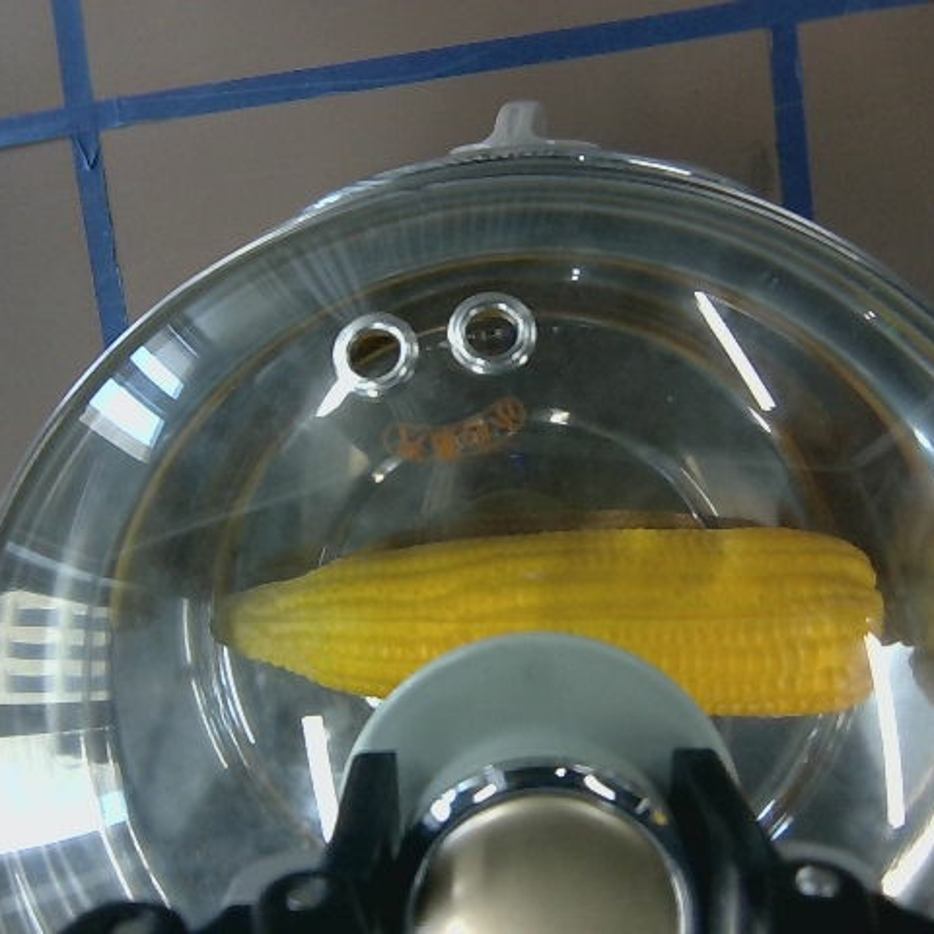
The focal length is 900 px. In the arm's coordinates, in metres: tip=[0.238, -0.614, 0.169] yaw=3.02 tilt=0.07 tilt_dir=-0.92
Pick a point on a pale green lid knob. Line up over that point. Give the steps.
Pale green lid knob: pixel (520, 711)
Where the gripper would land: (533, 799)
Gap right in the image ≈ -0.003 m
Gap up in the image ≈ 0.021 m
Image right, in the arm's axes = (cos(yaw), sin(yaw)) = (cos(3.02), sin(3.02)) = (-0.993, 0.121)
Image up, in the arm's axes = (-sin(yaw), cos(yaw)) = (-0.121, -0.993)
Move = gap right × image right + gap up × image up = -0.003 × (-0.993, 0.121) + 0.021 × (-0.121, -0.993) = (0.000, -0.021) m
Goal = tip + move = (0.238, -0.614) + (0.000, -0.021) = (0.238, -0.635) m
Length of the move = √(0.000² + (-0.021)²) = 0.021 m
Already lined up (within 0.02 m)? 0.021 ≥ 0.02, so no
